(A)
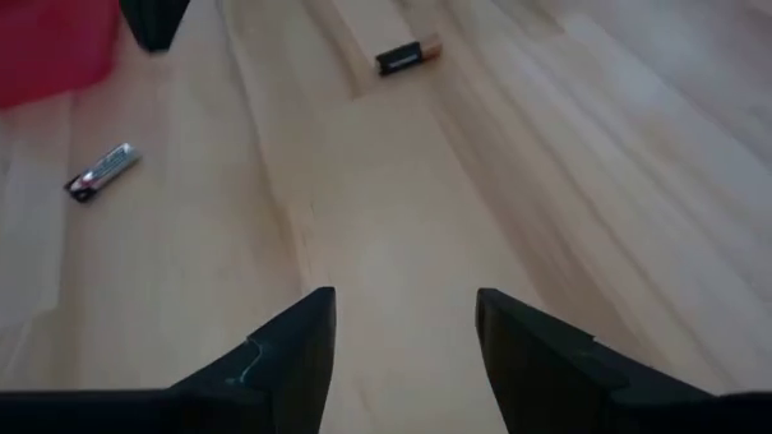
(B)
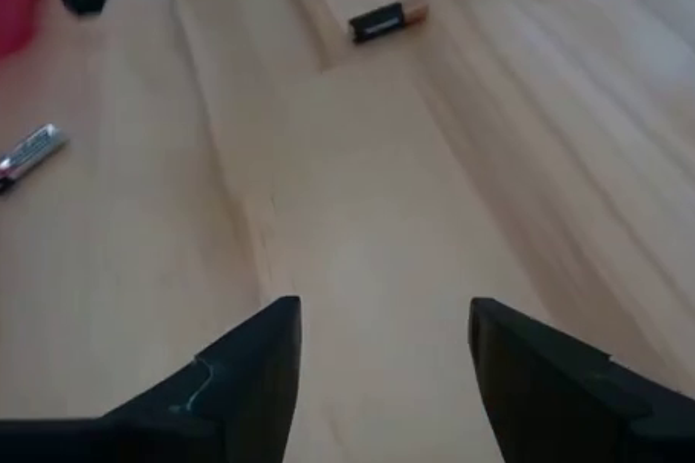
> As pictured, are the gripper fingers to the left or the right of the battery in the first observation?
right
